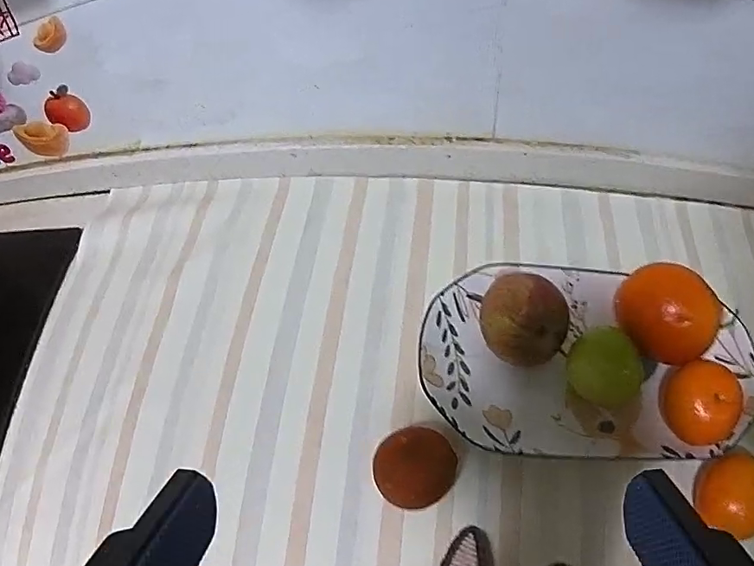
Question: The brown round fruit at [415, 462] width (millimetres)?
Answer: 53 mm

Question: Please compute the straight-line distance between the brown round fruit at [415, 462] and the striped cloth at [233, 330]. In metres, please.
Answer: 0.200 m

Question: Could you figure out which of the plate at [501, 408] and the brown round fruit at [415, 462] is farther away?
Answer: the plate

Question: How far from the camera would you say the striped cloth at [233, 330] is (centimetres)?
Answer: 41.8 cm

